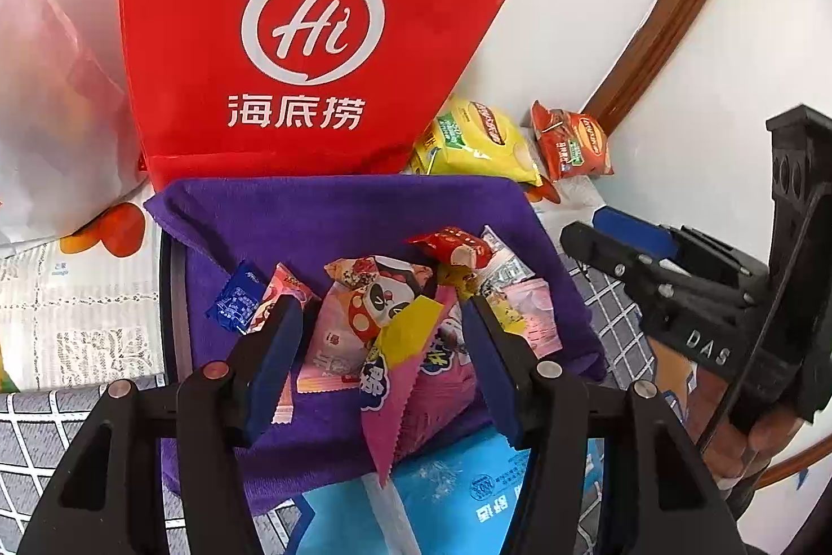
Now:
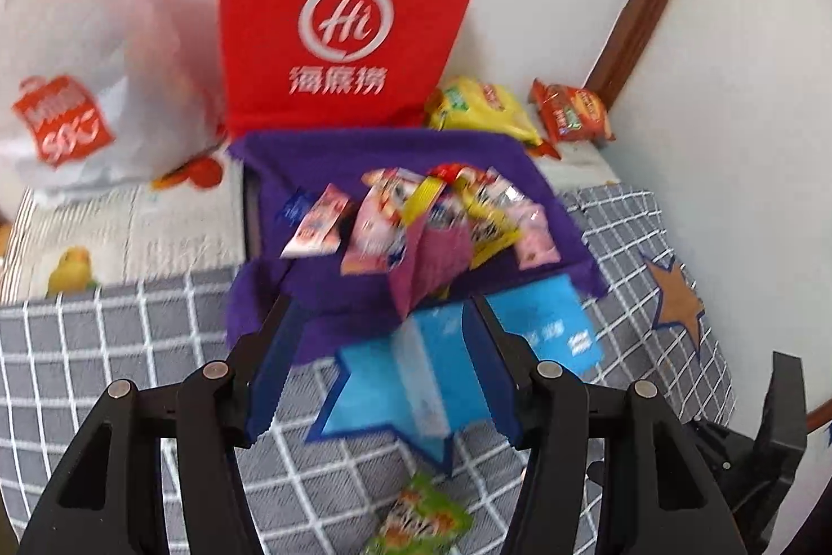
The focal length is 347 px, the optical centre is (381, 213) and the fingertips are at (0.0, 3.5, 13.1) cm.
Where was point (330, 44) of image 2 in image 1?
[287, 60]
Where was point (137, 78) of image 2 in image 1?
[6, 121]
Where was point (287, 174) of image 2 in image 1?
[225, 242]
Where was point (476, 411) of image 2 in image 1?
out of view
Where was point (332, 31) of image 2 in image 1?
[291, 40]
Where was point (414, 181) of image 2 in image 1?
[396, 272]
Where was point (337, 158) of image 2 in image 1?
[292, 218]
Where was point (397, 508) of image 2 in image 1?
out of view
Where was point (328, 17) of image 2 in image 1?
[286, 20]
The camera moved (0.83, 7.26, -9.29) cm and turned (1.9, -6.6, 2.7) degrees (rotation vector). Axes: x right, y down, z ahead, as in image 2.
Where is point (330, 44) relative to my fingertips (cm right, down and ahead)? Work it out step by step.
In image 1: (287, 60)
Lens distortion: too large to triangulate
Depth by eye ≈ 29.1 cm
Right of the camera ≈ -4.8 cm
Down from the camera ≈ -15.6 cm
Offset = (right, down, depth) - fingertips = (-4.8, -15.6, 29.1) - (0.0, 3.5, 13.1) = (-4.8, -19.1, 16.0) cm
Between the fingers? no
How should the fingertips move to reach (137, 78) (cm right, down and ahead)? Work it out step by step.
In image 1: (6, 121)
Lens distortion: too large to triangulate
Depth by eye ≈ 21.1 cm
Right of the camera ≈ -19.5 cm
Down from the camera ≈ -10.9 cm
Offset = (right, down, depth) - fingertips = (-19.5, -10.9, 21.1) - (0.0, 3.5, 13.1) = (-19.5, -14.4, 8.0) cm
Between the fingers? no
